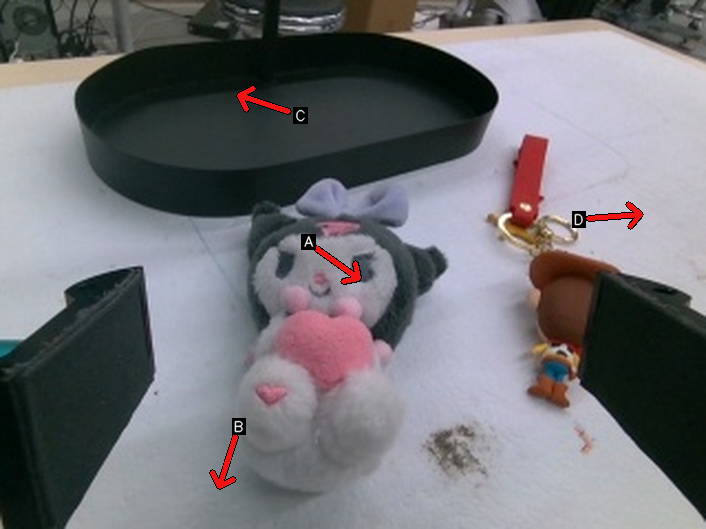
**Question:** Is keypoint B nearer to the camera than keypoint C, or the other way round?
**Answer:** The nearer one is keypoint B.

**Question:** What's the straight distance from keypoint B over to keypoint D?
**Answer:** Straight line: 31.2 cm.

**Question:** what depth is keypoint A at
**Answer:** 16.5 cm.

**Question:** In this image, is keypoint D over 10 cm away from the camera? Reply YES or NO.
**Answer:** YES

